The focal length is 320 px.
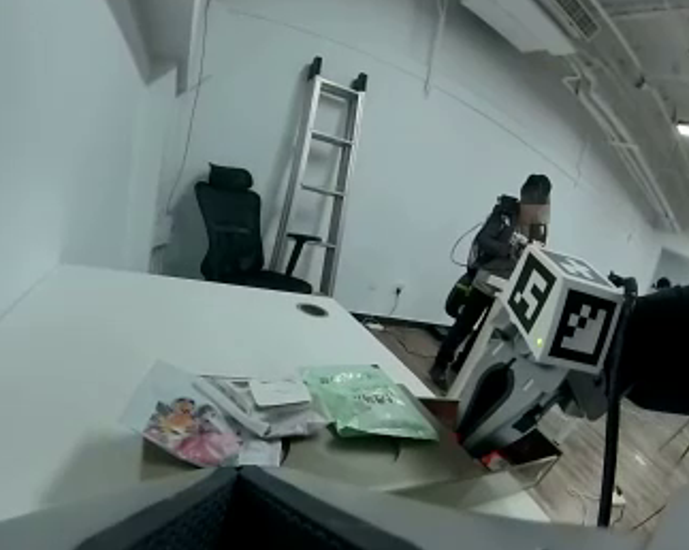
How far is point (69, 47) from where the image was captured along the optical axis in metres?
0.346

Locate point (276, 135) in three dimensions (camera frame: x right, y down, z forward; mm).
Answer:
(-434, -992, 2178)

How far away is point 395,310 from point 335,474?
9.756ft

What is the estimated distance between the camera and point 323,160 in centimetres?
237.0

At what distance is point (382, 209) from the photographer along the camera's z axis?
106.74 inches

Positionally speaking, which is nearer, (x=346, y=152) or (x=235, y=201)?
(x=235, y=201)

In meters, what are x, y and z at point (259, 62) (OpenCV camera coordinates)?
(-0.493, -1.479, 1.999)

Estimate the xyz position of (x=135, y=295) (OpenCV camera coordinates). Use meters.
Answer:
(-0.339, 0.028, 0.454)

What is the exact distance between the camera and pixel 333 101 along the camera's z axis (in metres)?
2.298

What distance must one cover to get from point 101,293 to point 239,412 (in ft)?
1.351

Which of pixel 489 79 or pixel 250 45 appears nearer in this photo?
pixel 250 45

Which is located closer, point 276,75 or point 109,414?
point 109,414

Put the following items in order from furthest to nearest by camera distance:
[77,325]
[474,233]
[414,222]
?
[474,233] → [414,222] → [77,325]

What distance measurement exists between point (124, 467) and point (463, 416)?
0.319 metres

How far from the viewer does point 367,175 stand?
8.453 ft

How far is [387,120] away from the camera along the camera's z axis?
2538 millimetres

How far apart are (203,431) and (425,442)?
17.5 centimetres

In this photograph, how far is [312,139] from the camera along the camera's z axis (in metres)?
2.290

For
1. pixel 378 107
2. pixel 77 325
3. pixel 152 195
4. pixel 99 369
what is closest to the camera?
pixel 99 369

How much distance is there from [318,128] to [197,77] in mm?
913

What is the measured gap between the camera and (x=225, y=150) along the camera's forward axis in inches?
80.06

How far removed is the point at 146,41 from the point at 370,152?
1.825 meters

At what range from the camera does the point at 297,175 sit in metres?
2.181
